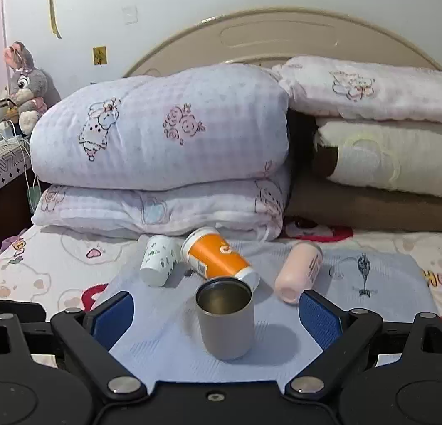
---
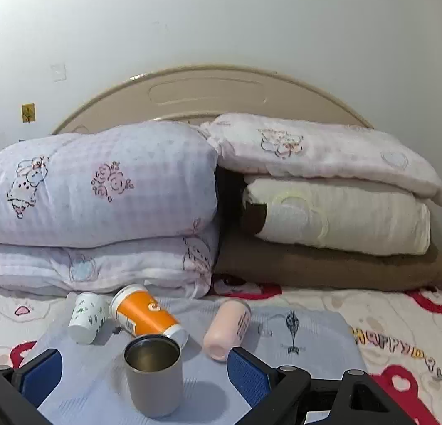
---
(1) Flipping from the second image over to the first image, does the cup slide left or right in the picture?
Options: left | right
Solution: right
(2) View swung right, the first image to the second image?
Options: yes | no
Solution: yes
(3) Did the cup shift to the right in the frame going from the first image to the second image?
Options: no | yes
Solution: no
